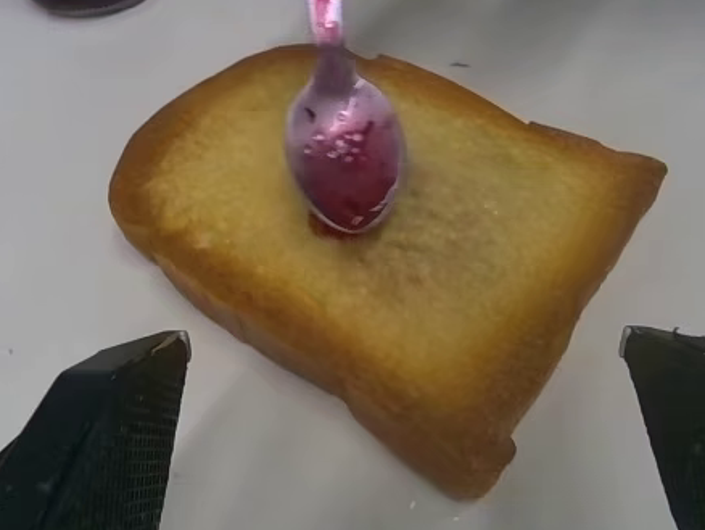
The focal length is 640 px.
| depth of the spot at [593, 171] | 18.2 centimeters. |
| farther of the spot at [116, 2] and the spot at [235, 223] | The spot at [116, 2]. |
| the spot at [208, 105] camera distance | 19.9 centimeters. |
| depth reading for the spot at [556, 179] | 18.0 centimeters. |
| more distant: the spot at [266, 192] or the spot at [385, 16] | The spot at [385, 16]. |
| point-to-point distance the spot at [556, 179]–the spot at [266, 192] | 8.0 centimeters. |
